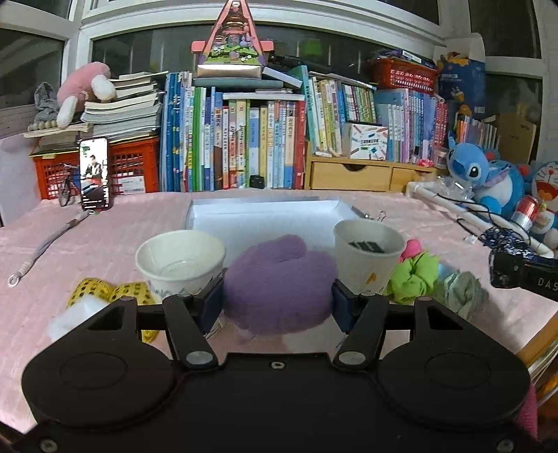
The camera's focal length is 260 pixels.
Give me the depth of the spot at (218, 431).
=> about 0.036 m
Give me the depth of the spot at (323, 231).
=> about 0.441 m
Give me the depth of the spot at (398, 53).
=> about 0.585 m
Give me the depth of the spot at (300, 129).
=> about 0.617 m
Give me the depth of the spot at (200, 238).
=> about 0.226 m
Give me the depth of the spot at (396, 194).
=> about 0.674 m
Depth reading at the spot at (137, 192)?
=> about 0.557 m
